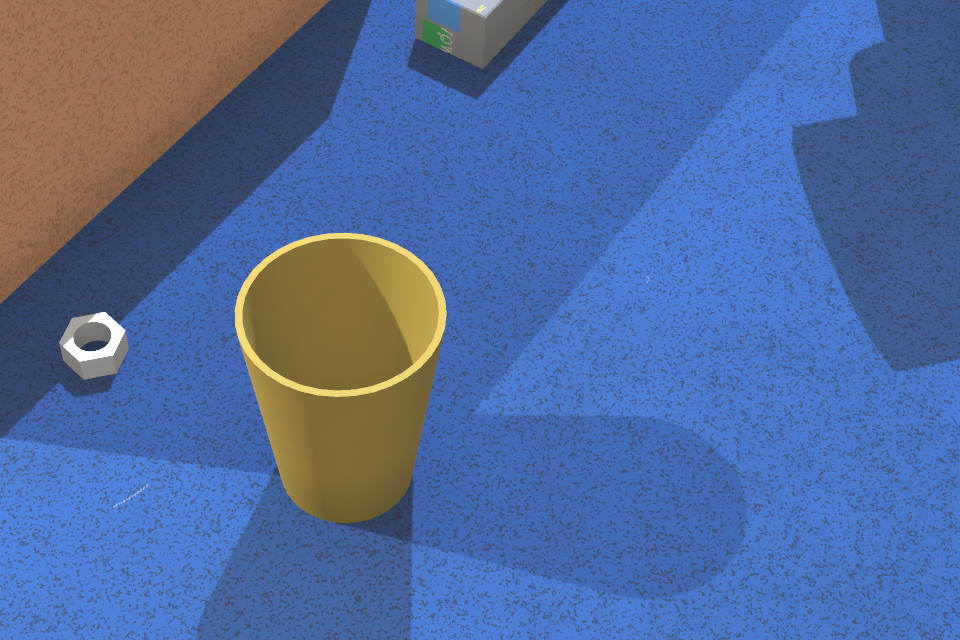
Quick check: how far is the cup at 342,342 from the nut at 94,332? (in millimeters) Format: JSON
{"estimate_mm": 128}
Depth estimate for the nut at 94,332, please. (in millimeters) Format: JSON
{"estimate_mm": 816}
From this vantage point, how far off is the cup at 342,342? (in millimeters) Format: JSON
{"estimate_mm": 764}
